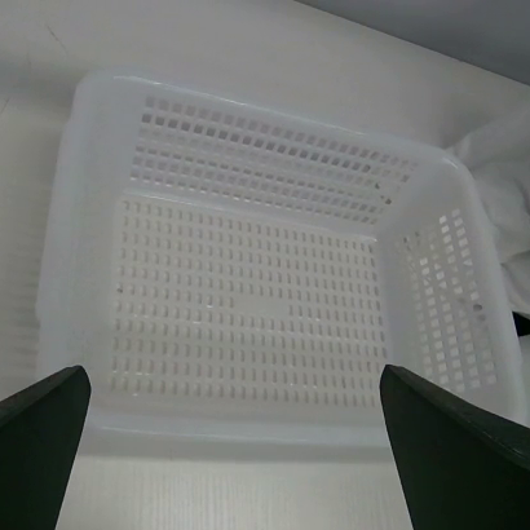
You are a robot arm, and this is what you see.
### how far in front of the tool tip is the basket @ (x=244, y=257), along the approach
251 mm.

